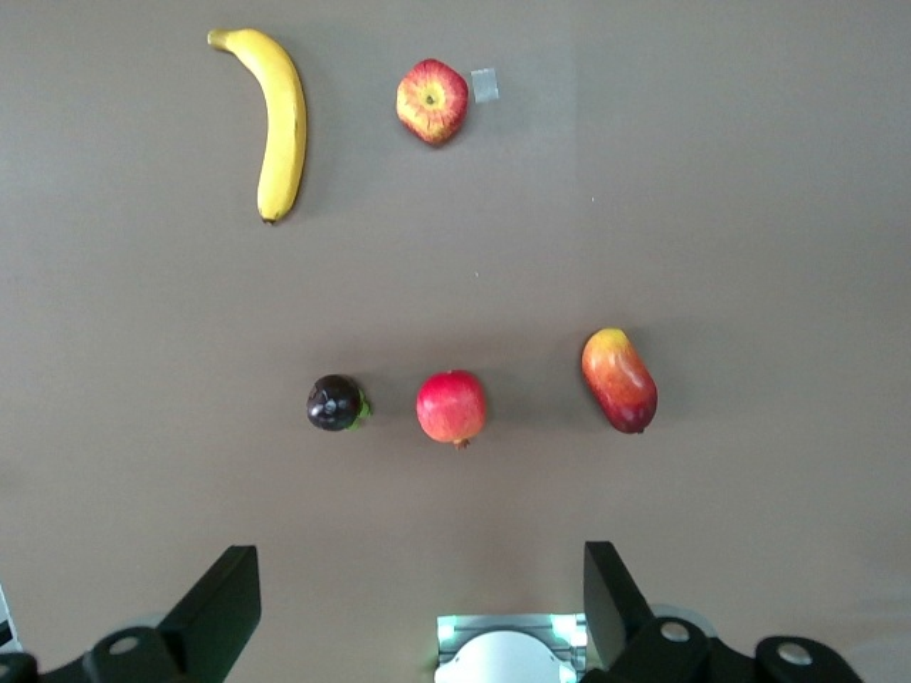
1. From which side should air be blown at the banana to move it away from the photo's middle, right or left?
right
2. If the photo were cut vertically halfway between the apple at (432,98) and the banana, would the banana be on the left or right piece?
left
